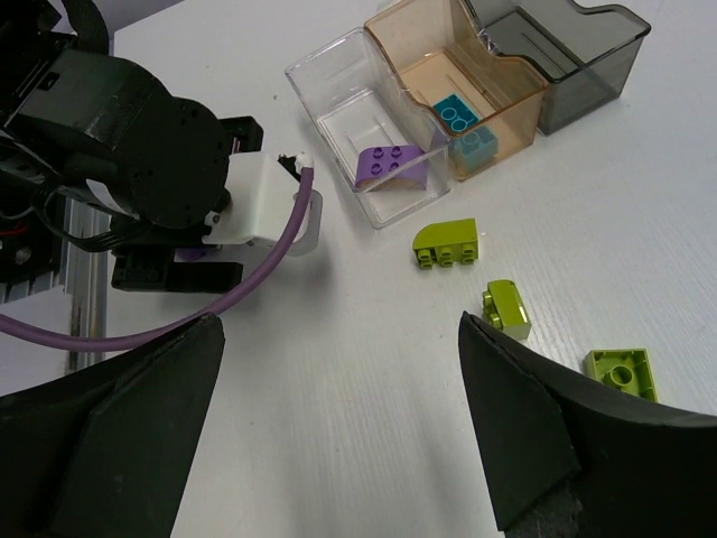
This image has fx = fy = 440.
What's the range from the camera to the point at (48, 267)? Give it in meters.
0.454 m
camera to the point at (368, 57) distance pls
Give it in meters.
0.412 m
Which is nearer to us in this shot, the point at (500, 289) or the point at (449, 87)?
The point at (500, 289)
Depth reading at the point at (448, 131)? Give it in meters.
0.316 m
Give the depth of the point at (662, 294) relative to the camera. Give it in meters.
0.297 m
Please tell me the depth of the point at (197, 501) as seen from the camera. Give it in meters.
0.323 m
